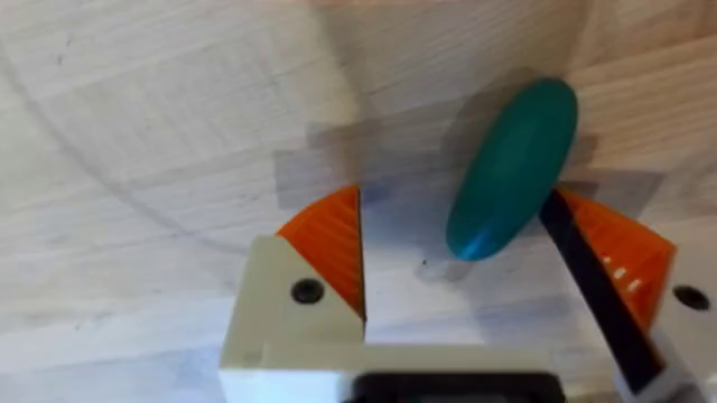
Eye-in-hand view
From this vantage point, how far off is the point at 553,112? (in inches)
6 inches
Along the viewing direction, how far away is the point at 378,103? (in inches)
6 inches
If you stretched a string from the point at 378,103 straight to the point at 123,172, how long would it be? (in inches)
5 inches
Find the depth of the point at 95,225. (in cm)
20 centimeters
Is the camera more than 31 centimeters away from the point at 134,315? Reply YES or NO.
NO
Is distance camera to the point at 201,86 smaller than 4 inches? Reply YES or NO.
NO
